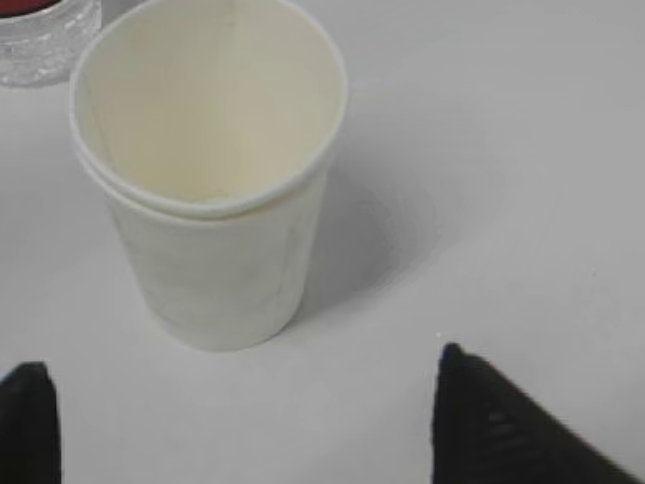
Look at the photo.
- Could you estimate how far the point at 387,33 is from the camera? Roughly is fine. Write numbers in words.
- Thirty-five centimetres.
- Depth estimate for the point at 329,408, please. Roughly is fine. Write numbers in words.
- Twenty-five centimetres.
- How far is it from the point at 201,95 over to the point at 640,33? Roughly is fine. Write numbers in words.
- Twenty-one centimetres.
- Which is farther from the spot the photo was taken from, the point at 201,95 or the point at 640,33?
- The point at 640,33.
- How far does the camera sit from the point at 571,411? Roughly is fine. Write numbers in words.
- Twenty-five centimetres.
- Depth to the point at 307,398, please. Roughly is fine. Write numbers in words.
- Twenty-five centimetres.
